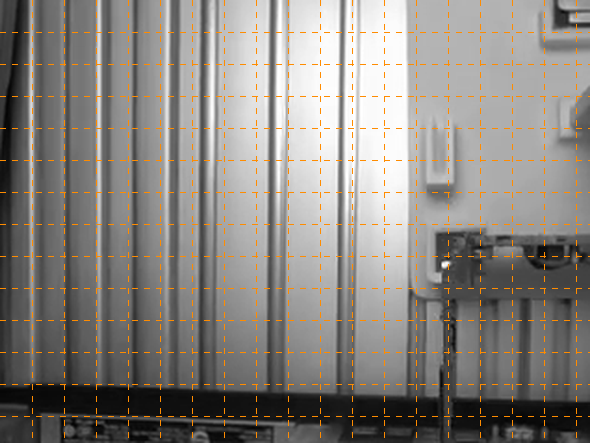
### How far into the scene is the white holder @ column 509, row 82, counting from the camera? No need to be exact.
384 mm

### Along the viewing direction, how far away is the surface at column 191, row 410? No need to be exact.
400 mm

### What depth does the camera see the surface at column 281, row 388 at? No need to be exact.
405 mm

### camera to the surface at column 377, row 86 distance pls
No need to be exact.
407 mm

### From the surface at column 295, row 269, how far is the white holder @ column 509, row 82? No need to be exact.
153 mm

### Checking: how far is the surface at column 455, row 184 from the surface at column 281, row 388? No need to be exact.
148 mm

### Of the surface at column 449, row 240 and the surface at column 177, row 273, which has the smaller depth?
the surface at column 449, row 240

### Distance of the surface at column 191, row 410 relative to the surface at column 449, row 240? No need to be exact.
169 mm

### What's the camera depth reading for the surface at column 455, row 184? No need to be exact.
388 mm

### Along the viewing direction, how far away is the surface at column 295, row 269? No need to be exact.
409 mm

